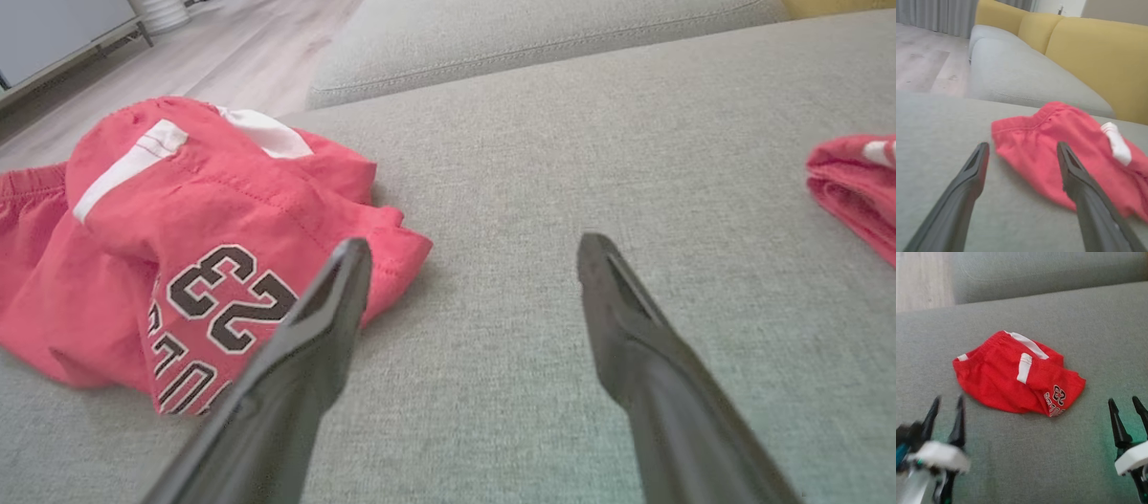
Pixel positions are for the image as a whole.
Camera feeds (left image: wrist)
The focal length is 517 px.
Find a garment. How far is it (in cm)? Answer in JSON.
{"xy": [173, 241], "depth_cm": 18.6}
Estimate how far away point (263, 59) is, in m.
2.018
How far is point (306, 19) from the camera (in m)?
2.435
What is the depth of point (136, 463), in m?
0.174
